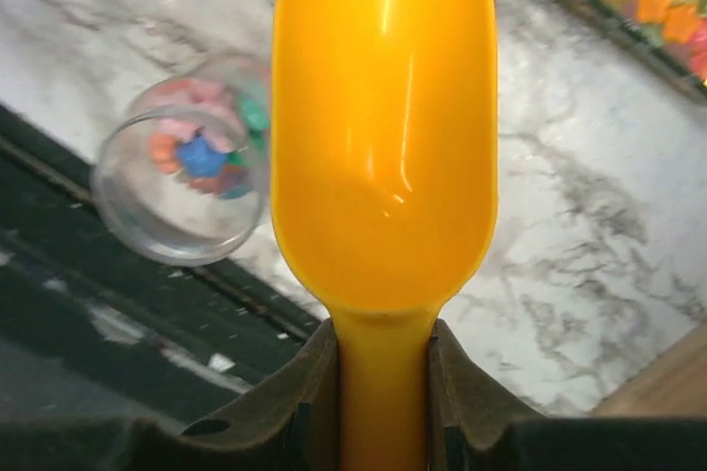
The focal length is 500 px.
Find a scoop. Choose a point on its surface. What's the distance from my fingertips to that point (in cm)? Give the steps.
Where the fingertips would meet: at (390, 329), depth: about 14.9 cm
Scoop: at (385, 75), depth: about 12.0 cm
Forward = object depth - fingertip depth = 12.0 - 14.9 = -2.9 cm
Right of the fingertips: about 0.0 cm
Down from the fingertips: about -6.5 cm
Distance = sqrt(forward^2 + right^2 + down^2) = sqrt((-2.9)^2 + 0.0^2 + (-6.5)^2) = 7.1 cm
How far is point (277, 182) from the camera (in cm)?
12.6
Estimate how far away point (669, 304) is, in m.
0.406
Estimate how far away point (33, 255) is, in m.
0.328
